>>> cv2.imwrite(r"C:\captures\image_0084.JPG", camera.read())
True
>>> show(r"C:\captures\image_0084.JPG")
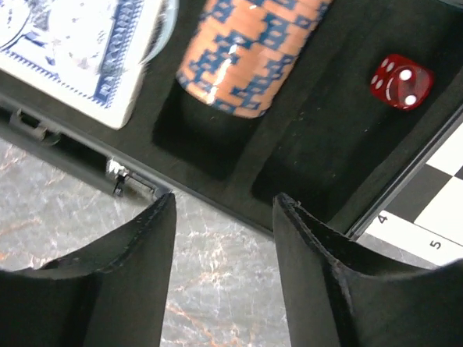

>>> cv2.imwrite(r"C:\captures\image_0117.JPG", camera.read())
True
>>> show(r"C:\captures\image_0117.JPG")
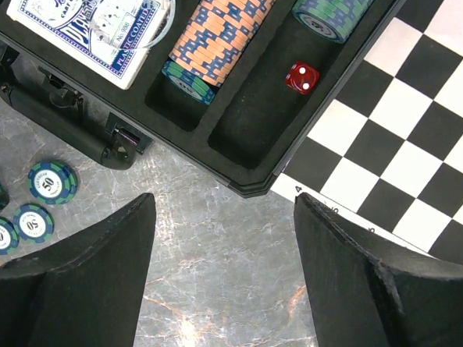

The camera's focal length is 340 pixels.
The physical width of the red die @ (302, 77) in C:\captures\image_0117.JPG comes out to 20 millimetres.
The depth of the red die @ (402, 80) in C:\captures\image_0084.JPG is 133 millimetres.
